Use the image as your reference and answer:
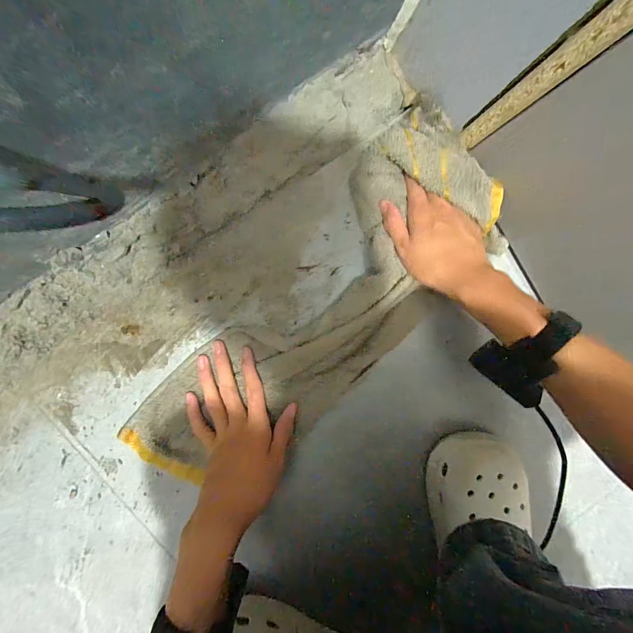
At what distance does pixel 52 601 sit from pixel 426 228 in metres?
0.565

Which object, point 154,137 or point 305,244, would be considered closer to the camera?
point 154,137

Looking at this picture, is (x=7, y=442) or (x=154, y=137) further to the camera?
(x=7, y=442)

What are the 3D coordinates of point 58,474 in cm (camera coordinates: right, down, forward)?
(-27.1, 16.6, 35.3)

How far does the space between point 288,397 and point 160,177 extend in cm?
25.0

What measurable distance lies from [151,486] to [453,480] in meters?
0.332

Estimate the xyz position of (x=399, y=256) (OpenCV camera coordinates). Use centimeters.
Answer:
(8.9, -6.5, 35.9)

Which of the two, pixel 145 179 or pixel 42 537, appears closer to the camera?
pixel 145 179

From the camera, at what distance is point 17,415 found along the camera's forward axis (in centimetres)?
34.7

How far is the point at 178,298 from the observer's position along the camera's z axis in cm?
35.9

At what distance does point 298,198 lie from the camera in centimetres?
36.7

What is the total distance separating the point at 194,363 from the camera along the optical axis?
362 mm

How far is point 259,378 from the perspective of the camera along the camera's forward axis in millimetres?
364

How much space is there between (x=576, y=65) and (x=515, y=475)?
0.375 meters

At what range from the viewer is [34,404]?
348mm

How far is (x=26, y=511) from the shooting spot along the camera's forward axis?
1.158ft

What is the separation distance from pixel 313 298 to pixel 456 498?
267mm

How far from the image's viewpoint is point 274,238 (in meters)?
0.367

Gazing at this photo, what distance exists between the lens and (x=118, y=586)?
1.221 ft

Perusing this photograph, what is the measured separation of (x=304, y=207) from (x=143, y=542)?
41.2 centimetres

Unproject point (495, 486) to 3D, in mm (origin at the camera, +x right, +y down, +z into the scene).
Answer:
(193, 183, 362)
